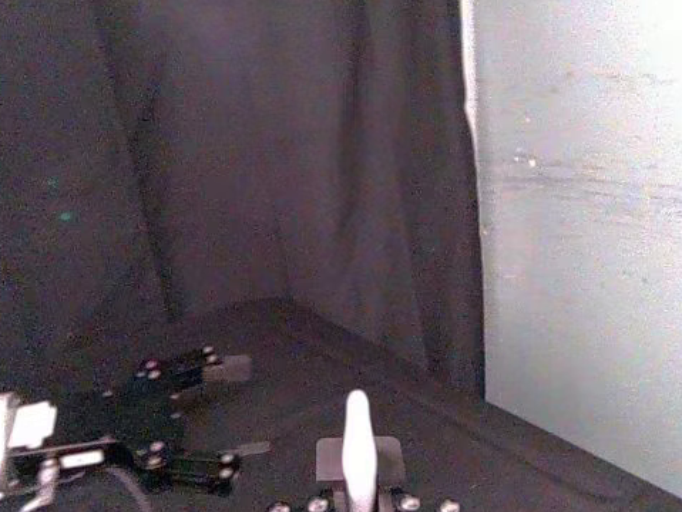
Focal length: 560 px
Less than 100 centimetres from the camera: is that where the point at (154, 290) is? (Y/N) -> Y
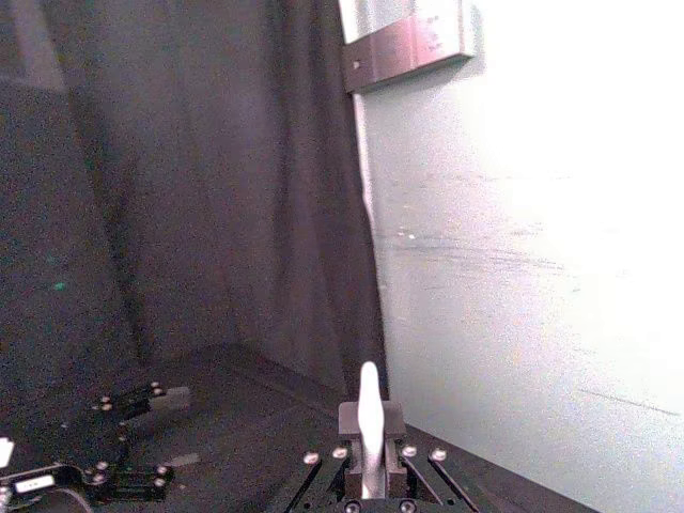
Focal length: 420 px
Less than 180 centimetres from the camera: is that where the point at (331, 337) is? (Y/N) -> Y
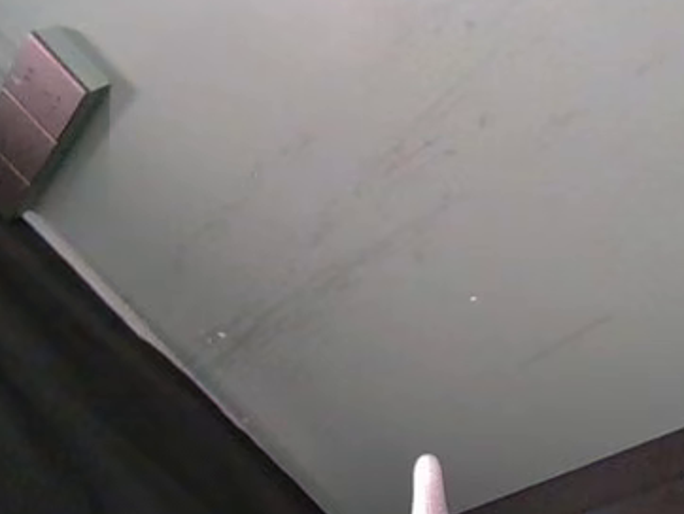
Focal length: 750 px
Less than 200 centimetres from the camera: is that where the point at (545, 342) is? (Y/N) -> Y
